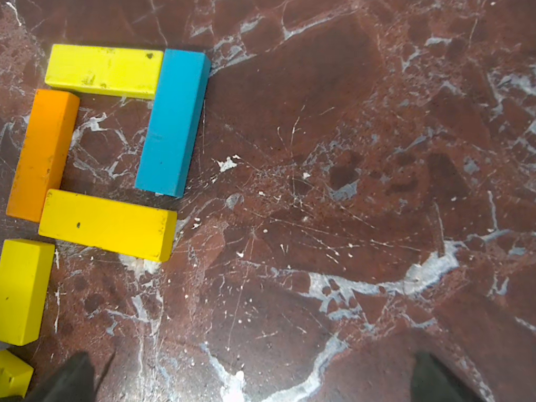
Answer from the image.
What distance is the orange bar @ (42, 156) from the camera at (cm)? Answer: 25.0cm
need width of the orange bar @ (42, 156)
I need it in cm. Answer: 3.2cm
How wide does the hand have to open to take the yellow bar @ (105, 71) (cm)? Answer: 3.2cm
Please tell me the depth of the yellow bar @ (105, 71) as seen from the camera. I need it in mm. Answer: 250mm
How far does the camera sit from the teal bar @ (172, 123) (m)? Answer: 0.232m
